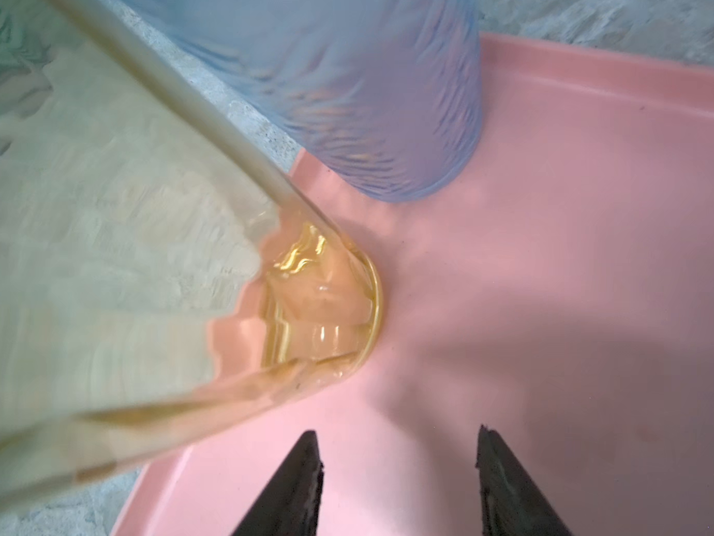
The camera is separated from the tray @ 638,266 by 108 mm.
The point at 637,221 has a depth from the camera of 110 mm.
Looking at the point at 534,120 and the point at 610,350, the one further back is the point at 534,120.
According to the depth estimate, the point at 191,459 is 162 mm from the camera.
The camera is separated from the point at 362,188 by 139 mm.
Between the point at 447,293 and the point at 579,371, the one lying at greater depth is the point at 447,293.
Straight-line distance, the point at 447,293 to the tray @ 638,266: 64 mm.
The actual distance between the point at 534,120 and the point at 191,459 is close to 196 mm.
